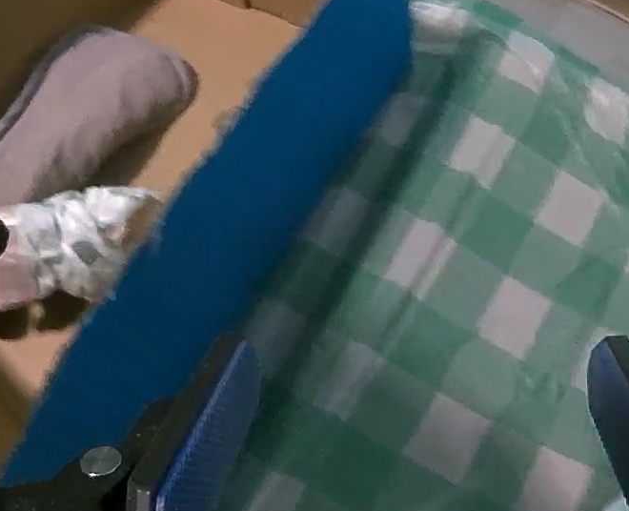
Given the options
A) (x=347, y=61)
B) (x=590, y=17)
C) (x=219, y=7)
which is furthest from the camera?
(x=590, y=17)

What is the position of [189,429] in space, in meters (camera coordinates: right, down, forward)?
(-0.020, 0.028, 0.090)

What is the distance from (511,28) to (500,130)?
0.070 meters

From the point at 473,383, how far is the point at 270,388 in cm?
9.6

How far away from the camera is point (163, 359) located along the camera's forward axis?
0.233 meters

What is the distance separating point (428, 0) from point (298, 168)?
16.1cm

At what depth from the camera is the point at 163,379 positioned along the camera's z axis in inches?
9.54

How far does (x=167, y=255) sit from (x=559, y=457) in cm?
20.2

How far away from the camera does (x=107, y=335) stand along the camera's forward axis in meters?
0.187

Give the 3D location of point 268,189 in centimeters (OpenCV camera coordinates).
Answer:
(-2.0, -2.7, 24.6)

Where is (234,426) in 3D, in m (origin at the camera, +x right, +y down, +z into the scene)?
(-0.015, 0.031, 0.104)

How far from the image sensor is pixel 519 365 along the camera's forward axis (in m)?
0.272

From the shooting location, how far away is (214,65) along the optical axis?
360 millimetres

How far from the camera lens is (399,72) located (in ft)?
1.044

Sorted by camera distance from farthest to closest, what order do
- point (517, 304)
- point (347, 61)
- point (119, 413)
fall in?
point (517, 304), point (347, 61), point (119, 413)

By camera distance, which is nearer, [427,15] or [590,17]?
[427,15]

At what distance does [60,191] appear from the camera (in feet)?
0.974

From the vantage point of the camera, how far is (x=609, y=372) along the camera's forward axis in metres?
0.097

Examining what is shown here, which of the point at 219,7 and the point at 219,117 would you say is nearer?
the point at 219,117

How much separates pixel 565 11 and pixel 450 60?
619 millimetres

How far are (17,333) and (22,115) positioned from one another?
134 millimetres

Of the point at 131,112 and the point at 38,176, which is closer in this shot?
the point at 38,176

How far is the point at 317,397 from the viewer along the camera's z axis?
0.866 ft
